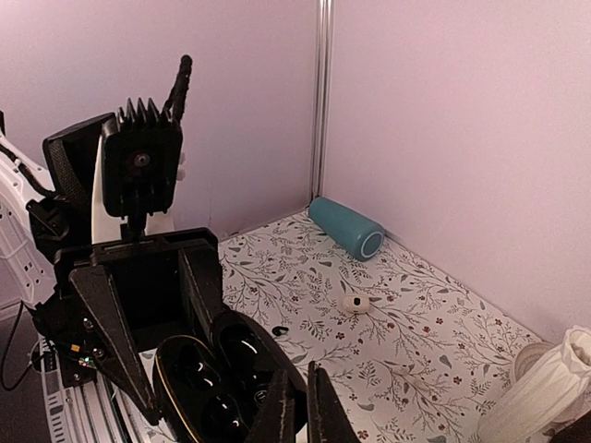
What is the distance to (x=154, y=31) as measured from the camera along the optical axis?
52.2 centimetres

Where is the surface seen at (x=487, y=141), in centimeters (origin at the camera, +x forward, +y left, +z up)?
(53.1, -37.4, 15.4)

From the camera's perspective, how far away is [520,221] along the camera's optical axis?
0.514m

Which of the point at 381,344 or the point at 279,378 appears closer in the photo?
the point at 279,378

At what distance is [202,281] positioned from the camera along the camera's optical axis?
15.2 centimetres

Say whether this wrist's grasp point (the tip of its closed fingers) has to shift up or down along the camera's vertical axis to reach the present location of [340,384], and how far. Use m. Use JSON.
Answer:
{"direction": "down", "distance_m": 0.219}

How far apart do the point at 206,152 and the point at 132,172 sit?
2.102ft

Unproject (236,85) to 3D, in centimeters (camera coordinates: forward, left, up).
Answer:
(69.8, 14.3, 32.1)

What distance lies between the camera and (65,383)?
1.320 feet

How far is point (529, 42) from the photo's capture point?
1.273 feet

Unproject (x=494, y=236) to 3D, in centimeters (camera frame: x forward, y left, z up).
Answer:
(57.2, -41.4, -3.6)

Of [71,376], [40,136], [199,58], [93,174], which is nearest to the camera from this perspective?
[93,174]

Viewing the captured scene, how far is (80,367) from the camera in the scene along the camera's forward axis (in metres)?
0.433

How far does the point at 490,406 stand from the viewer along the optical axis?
40.3 centimetres

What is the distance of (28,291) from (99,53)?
453mm

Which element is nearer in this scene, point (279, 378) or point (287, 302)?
point (279, 378)

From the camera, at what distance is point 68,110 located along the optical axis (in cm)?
48.8

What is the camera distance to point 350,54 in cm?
73.3

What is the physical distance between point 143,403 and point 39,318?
18.33 inches

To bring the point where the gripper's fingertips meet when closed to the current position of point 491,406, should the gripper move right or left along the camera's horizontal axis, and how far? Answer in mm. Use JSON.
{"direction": "right", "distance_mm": 333}

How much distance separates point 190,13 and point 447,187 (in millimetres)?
675

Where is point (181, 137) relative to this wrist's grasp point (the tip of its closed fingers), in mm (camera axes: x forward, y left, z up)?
(35, 52, 88)

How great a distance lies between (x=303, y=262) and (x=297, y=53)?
1.763ft

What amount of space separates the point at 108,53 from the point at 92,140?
46.8 centimetres

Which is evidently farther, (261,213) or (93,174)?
(261,213)

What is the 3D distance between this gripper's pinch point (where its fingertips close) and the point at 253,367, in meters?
0.018

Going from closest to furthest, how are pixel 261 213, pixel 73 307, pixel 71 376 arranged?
pixel 73 307, pixel 71 376, pixel 261 213
